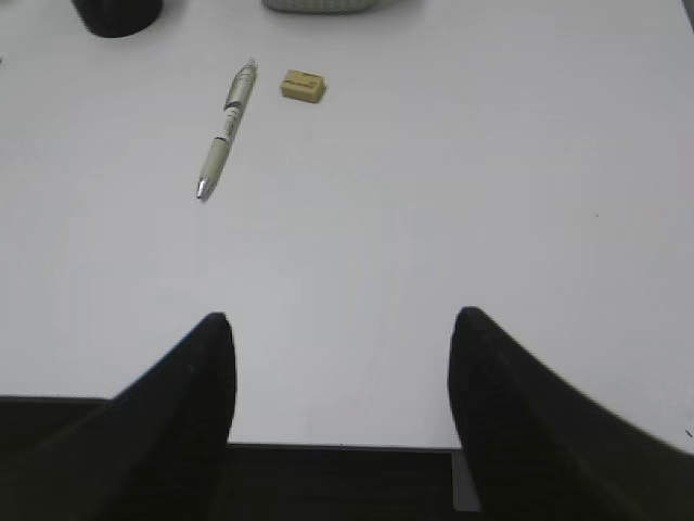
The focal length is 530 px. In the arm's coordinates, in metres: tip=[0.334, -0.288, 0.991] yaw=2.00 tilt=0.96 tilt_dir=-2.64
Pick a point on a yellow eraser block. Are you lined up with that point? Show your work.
Yellow eraser block: pixel (299, 86)
Going straight down, the gripper lands at: (382, 480)
Offset right in the image ≈ -0.050 m
Offset up in the image ≈ 0.289 m
Image right, in the arm's axes = (cos(yaw), sin(yaw)) = (cos(2.00), sin(2.00)) = (-0.416, 0.909)
Image up, in the arm's axes = (-sin(yaw), cos(yaw)) = (-0.909, -0.416)
Move = offset right × image right + offset up × image up = -0.050 × (-0.416, 0.909) + 0.289 × (-0.909, -0.416) = (-0.242, -0.166) m
Target = tip + move = (0.334, -0.288) + (-0.242, -0.166) = (0.092, -0.454) m
Length of the move = √((-0.242)² + (-0.166)²) = 0.293 m
Lined up (within 0.02 m)? 0.293 ≥ 0.02, so no
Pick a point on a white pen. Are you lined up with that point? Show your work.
White pen: pixel (240, 92)
Going straight down, the gripper lands at: (382, 480)
Offset right in the image ≈ -0.100 m
Offset up in the image ≈ 0.290 m
Image right, in the arm's axes = (cos(yaw), sin(yaw)) = (cos(2.00), sin(2.00)) = (-0.416, 0.909)
Image up, in the arm's axes = (-sin(yaw), cos(yaw)) = (-0.909, -0.416)
Move = offset right × image right + offset up × image up = -0.100 × (-0.416, 0.909) + 0.290 × (-0.909, -0.416) = (-0.222, -0.212) m
Target = tip + move = (0.334, -0.288) + (-0.222, -0.212) = (0.112, -0.500) m
Length of the move = √((-0.222)² + (-0.212)²) = 0.307 m
Lined up (within 0.02 m)? 0.307 ≥ 0.02, so no
